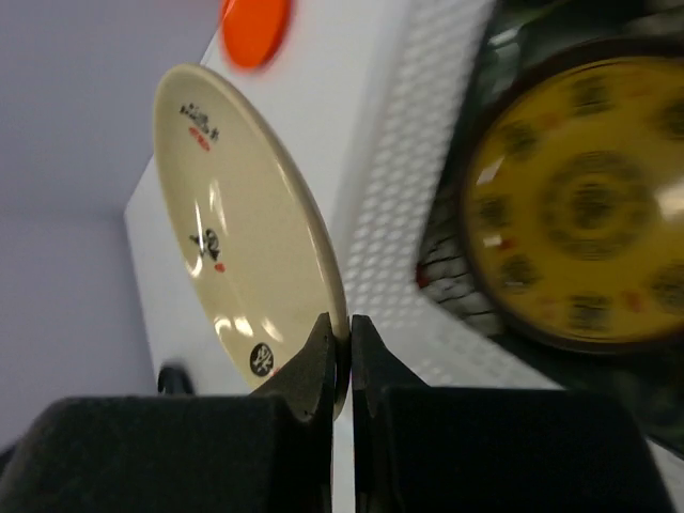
**Estimate the distance from the camera to the spot at [504, 144]. Answer in inches. A rough figure will do.**
Somewhere near 9 inches.

**Estimate the camera's range to the yellow-patterned plate near [588, 213]. Answer in inches. A rough figure will do.**
Around 8 inches.

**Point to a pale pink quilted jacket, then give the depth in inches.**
I don't see the pale pink quilted jacket anywhere in the frame.

**Estimate the distance from the camera to the spot at [386, 197]. Answer in inches. A rough figure will do.**
Roughly 11 inches.

